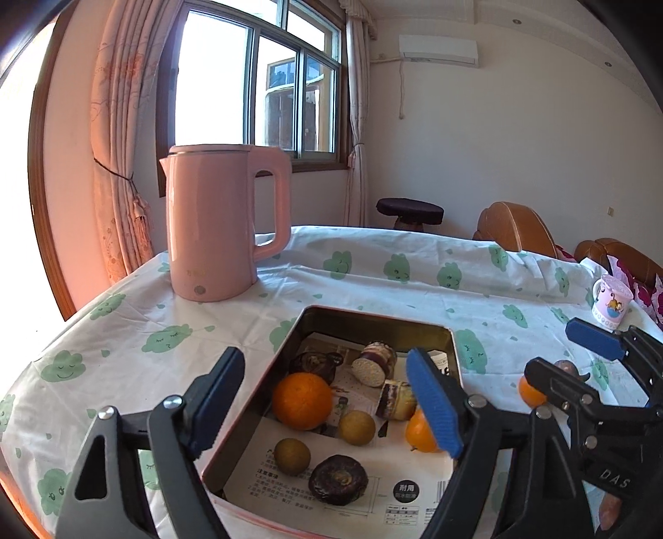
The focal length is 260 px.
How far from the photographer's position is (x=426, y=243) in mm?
415

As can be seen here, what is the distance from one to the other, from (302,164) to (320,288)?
1.515 metres

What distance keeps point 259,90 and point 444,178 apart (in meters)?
1.820

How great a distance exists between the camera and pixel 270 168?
31.4 centimetres

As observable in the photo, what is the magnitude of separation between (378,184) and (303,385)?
2.553 m

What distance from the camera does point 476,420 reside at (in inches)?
2.49

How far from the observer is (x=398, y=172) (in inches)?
89.70

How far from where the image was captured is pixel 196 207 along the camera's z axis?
28.4 cm

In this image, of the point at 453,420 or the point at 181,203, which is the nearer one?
the point at 453,420

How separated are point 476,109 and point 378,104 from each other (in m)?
0.993

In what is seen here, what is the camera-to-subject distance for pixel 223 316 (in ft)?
0.989

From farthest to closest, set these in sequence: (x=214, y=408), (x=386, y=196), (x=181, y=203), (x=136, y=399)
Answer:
(x=386, y=196)
(x=181, y=203)
(x=136, y=399)
(x=214, y=408)

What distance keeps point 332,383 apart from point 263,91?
167.5 centimetres

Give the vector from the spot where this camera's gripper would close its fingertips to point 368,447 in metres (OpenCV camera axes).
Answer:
(0.034, 0.089, 0.030)

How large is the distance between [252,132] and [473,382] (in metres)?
1.492

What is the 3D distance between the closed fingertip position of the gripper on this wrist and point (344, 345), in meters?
0.135

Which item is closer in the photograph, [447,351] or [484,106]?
[447,351]

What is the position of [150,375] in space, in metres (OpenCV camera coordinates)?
(-0.178, 0.093, 0.202)

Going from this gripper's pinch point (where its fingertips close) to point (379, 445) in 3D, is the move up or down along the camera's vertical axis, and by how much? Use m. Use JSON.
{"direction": "down", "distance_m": 0.088}

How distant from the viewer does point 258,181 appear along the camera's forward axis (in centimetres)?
130.2

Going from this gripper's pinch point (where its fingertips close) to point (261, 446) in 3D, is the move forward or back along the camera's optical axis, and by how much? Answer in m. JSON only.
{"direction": "forward", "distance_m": 0.026}

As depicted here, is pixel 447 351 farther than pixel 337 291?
No

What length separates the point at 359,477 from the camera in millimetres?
120

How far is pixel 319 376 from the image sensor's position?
0.204 m

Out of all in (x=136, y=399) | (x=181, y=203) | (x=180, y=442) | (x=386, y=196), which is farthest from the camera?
(x=386, y=196)

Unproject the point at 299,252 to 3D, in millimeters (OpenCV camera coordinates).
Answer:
(-41, -52, 417)

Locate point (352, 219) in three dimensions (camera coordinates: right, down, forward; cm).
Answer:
(27.1, -60.8, 234.5)
